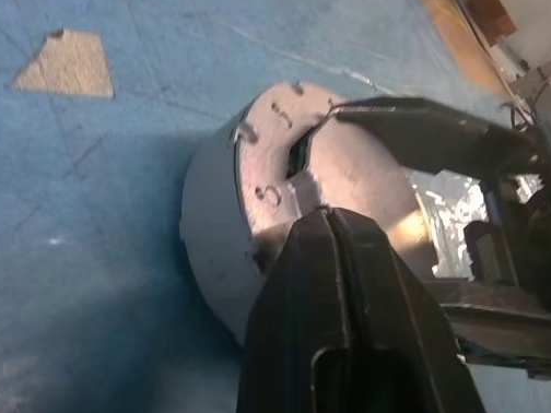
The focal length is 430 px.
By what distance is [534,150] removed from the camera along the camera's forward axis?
14.8 centimetres

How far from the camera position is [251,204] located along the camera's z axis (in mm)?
109

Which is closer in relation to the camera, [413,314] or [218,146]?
[413,314]

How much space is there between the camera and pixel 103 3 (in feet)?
0.488

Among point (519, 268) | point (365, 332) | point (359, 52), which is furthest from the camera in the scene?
point (359, 52)

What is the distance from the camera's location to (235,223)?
0.356 feet

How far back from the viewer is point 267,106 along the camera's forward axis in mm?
127

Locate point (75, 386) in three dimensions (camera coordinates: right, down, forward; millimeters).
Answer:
(-42, 38, 91)

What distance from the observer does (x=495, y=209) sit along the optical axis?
0.151 meters

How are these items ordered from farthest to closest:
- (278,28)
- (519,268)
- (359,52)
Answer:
1. (359,52)
2. (278,28)
3. (519,268)

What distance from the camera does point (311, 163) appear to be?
4.70 inches

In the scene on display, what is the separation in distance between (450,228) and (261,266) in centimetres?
22.2

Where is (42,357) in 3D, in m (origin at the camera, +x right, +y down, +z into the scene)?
(-0.047, 0.031, 0.088)

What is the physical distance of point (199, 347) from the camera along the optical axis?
11.5 centimetres

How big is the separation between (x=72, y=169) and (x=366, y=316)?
0.284 ft

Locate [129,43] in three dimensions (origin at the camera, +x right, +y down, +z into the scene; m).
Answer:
(-0.050, -0.057, 0.149)

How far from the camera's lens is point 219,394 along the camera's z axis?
0.114 meters

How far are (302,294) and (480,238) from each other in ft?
0.335

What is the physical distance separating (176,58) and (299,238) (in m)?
0.112

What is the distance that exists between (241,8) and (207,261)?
0.156 meters

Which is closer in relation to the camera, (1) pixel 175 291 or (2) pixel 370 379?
(2) pixel 370 379

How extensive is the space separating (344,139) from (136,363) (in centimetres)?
8.5

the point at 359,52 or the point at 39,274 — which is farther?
the point at 359,52
